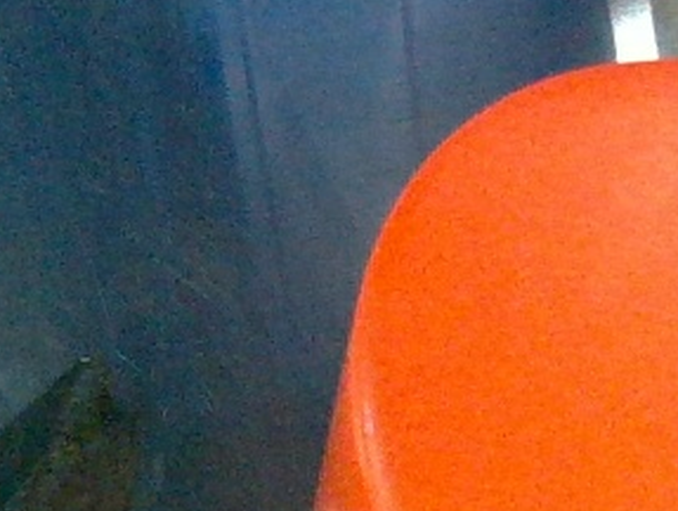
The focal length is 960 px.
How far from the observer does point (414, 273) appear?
62 millimetres

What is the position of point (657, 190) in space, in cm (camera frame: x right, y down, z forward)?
(2.2, -0.4, 6.4)

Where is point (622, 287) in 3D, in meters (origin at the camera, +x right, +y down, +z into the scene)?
(0.018, 0.002, 0.060)

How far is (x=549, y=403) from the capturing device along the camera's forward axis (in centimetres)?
5.7

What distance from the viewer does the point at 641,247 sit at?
6.2cm

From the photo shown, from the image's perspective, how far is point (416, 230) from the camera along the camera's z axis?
0.209 feet

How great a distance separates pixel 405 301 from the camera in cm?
6.1

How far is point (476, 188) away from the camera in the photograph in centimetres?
6.5

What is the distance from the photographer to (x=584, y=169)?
0.065 m

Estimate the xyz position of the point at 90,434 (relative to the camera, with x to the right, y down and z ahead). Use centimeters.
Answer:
(-2.2, 1.6, 8.7)

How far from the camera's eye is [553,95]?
70mm

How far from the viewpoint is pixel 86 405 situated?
0.088 metres
